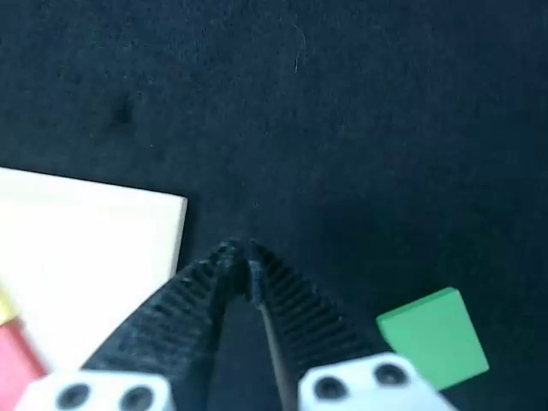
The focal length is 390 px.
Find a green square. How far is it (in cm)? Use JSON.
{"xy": [432, 338], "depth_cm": 16.0}
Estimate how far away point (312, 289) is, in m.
0.106
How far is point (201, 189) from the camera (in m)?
0.173
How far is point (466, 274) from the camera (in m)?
0.173
